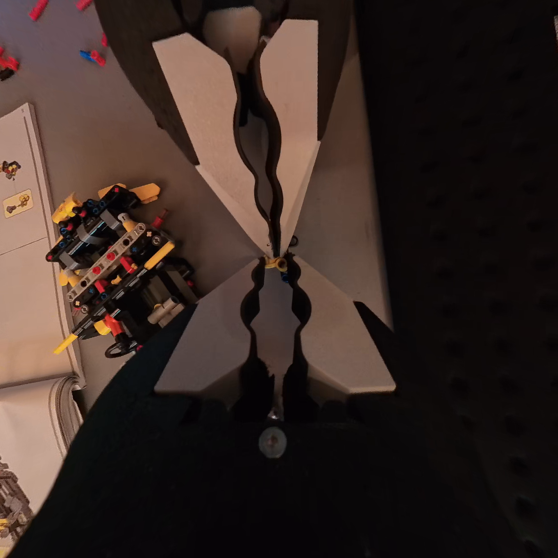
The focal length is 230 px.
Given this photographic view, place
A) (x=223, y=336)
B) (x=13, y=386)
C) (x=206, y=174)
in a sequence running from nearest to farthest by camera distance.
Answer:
(x=223, y=336) < (x=206, y=174) < (x=13, y=386)

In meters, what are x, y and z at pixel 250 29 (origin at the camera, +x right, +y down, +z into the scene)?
(-0.012, -0.108, 0.101)

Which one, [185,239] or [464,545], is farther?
[185,239]

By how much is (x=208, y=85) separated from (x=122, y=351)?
0.550 ft

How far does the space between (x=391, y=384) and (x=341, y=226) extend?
0.407 feet

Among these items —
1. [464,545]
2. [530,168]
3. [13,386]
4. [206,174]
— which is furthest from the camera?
[13,386]

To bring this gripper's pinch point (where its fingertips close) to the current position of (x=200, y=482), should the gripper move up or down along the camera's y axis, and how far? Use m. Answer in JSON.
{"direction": "down", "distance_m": 0.053}

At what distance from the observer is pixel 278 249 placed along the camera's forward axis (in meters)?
0.14

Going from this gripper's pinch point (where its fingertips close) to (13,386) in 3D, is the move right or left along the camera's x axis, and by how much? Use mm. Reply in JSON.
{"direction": "left", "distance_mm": 244}

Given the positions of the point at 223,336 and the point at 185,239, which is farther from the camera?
the point at 185,239

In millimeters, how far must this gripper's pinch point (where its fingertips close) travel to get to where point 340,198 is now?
64

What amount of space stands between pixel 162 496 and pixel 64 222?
0.21 m

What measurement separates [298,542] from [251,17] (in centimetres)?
16.4

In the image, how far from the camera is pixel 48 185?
0.721ft

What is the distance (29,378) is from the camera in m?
0.21

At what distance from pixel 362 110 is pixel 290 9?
3.90 inches

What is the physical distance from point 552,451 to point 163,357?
198 mm

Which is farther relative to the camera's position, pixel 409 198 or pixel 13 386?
pixel 13 386

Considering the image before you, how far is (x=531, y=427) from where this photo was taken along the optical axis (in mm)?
125

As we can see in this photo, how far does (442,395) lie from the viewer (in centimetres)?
6.3

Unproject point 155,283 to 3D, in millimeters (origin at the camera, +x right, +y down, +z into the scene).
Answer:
(-97, 4, 184)

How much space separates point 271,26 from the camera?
0.10m

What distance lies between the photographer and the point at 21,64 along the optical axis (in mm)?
229

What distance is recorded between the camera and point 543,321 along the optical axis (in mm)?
126

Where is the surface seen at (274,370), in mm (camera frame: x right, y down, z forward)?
(-3, 68, 175)

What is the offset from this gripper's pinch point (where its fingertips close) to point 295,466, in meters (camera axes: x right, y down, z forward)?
(0.003, 0.051, -0.106)

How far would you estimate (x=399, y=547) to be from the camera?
0.04 m
